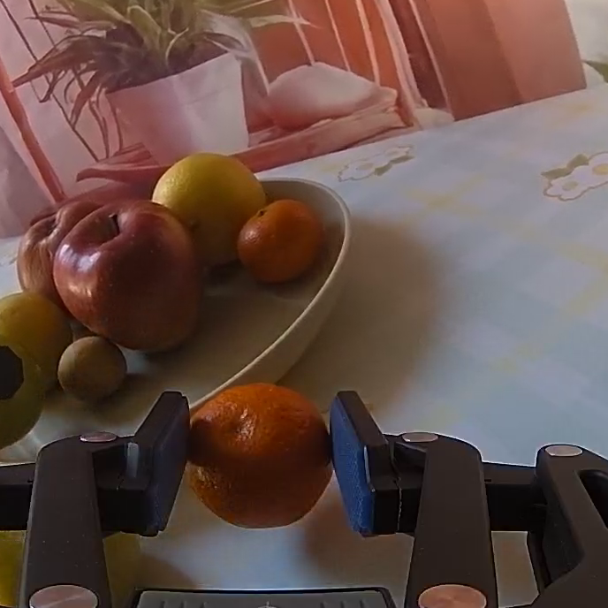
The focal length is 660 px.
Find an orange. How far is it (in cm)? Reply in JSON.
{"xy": [257, 447], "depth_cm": 12.7}
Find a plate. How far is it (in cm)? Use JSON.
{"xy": [257, 312], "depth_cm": 27.3}
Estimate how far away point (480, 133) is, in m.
0.343
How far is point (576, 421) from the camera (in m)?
0.162
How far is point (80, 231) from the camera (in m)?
0.269
